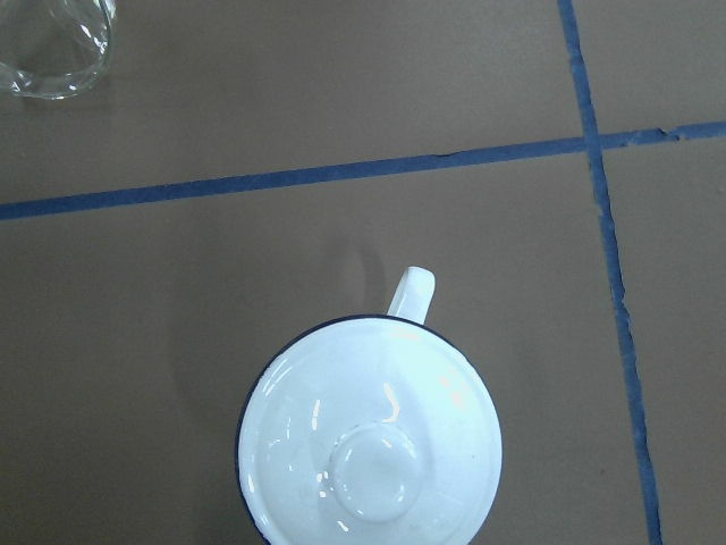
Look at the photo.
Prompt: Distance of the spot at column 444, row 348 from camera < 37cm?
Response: yes

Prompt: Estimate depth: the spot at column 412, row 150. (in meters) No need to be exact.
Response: roughly 0.33m

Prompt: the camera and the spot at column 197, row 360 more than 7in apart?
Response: yes

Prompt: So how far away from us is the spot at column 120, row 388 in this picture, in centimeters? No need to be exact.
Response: roughly 31cm

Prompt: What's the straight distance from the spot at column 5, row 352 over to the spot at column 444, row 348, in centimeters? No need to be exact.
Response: roughly 26cm

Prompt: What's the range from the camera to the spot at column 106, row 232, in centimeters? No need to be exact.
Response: roughly 32cm

